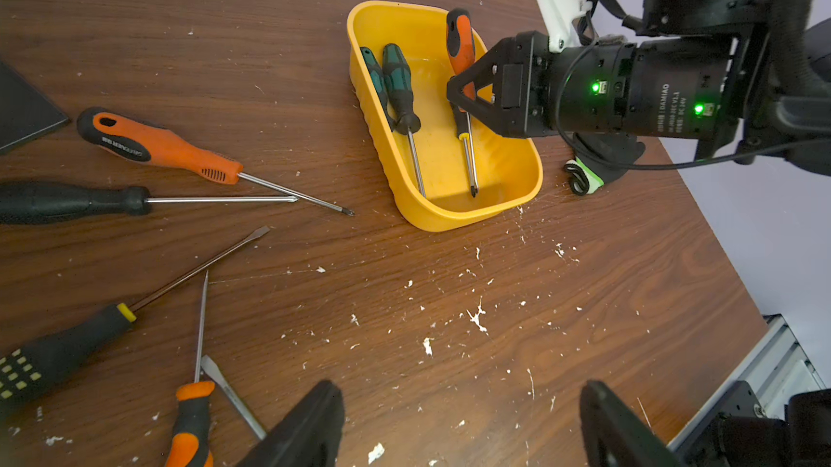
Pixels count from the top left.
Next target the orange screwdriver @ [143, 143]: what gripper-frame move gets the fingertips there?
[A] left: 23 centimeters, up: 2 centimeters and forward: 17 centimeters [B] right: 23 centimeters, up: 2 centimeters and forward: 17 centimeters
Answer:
[A]
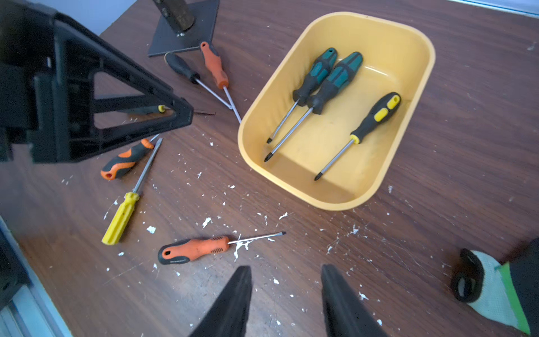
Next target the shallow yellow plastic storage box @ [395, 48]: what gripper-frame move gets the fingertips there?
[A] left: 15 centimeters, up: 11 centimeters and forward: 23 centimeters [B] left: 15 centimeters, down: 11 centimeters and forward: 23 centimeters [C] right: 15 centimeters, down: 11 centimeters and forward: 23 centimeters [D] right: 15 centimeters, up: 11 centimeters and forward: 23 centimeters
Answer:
[D]
